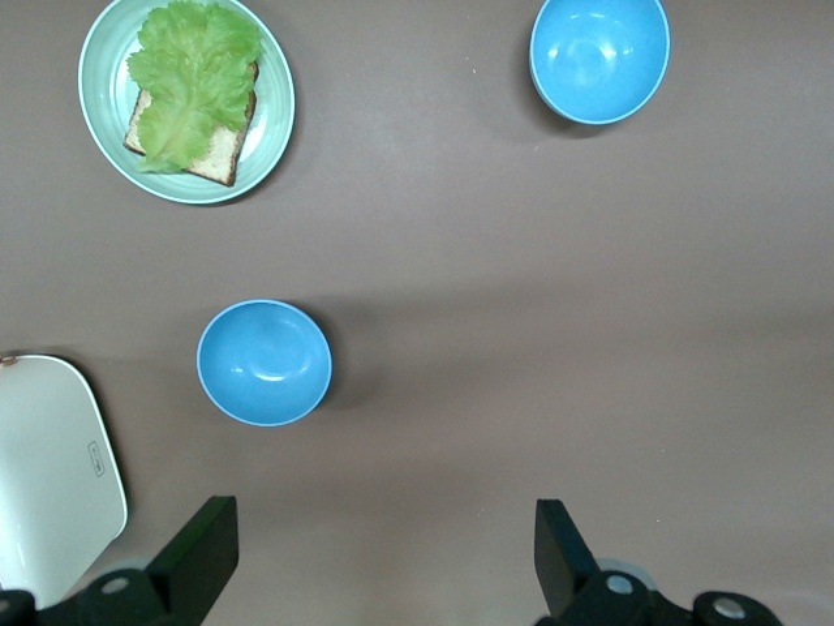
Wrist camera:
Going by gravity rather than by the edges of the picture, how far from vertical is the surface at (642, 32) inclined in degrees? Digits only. 48
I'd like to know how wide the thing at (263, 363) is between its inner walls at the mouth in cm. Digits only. 11.9
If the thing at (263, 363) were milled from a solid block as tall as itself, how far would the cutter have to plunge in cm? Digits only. 4.1
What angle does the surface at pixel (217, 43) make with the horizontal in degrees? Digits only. 7
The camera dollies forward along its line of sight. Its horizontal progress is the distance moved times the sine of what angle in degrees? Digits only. 13
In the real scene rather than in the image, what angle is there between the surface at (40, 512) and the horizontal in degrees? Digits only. 87
